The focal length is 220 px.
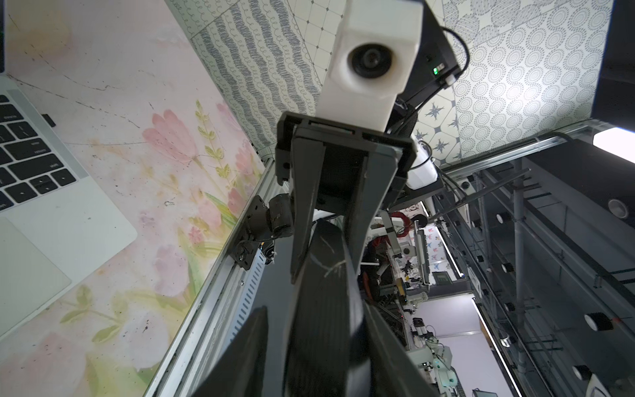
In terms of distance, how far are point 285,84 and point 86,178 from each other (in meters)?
0.538

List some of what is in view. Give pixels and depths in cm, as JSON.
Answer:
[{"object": "wireless mouse receiver", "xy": [49, 119], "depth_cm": 26.7}]

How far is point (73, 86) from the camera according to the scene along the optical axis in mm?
308

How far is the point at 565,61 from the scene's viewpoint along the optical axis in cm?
58.3

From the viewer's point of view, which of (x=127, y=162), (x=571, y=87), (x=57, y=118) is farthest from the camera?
(x=571, y=87)

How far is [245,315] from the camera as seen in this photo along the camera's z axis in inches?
18.20

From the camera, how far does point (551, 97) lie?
2.074 ft

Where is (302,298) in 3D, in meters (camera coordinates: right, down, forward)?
(-0.004, 0.039, 0.087)

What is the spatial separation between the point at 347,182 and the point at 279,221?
0.347 meters

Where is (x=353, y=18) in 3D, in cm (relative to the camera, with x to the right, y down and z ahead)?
(1.5, -6.3, 8.5)

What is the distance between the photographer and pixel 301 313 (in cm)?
8.4

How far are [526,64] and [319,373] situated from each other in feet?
2.810

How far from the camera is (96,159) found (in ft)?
1.005

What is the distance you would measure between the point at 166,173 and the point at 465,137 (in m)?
0.828

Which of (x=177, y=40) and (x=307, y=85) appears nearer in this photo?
(x=177, y=40)

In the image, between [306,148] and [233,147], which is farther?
[233,147]

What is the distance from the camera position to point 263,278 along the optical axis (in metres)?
0.553

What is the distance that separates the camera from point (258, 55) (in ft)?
2.130
